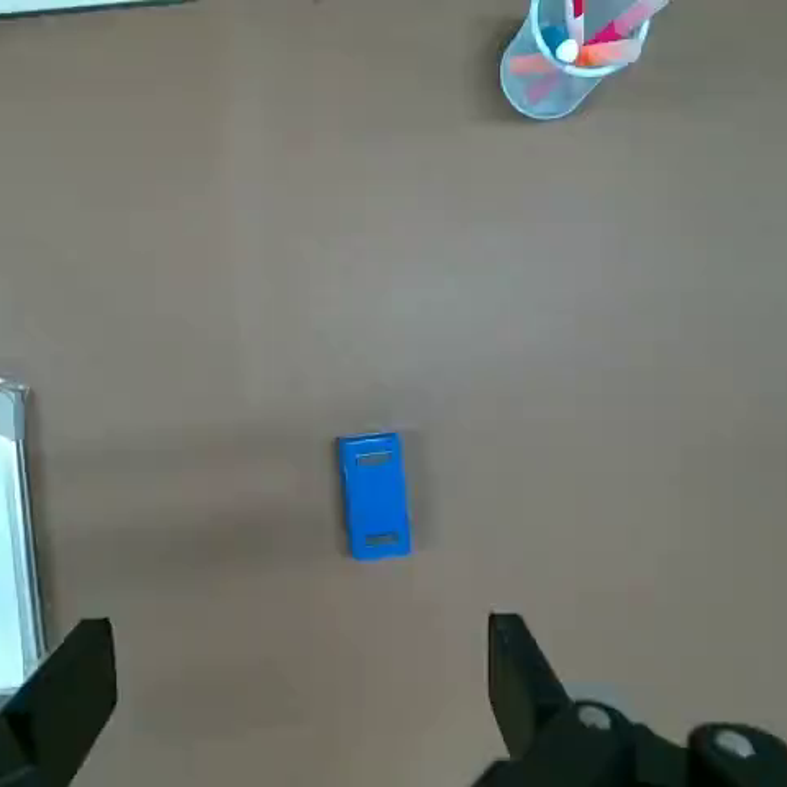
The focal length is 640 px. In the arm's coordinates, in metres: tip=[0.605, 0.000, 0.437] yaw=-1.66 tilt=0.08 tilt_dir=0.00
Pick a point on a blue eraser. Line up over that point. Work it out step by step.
Blue eraser: at (369, 458)
Going straight down, the gripper lands at: (337, 437)
Gap right in the picture ≈ 0.028 m
Gap up in the picture ≈ -0.016 m
Picture right, in the arm's axes = (cos(yaw), sin(yaw)) = (cos(-1.66), sin(-1.66)) = (-0.089, -0.996)
Picture up, in the arm's axes = (-sin(yaw), cos(yaw)) = (0.996, -0.089)
Move = gap right * picture right + gap up * picture up = 0.028 * (-0.089, -0.996) + (-0.016) * (0.996, -0.089) = (-0.018, -0.026) m
Goal = tip + move = (0.605, 0.000) + (-0.018, -0.026) = (0.587, -0.026) m
Length of the move = sqrt((-0.018)^2 + (-0.026)^2) = 0.032 m
Lined up to begin with (within 0.02 m)? 0.032 >= 0.02, so no
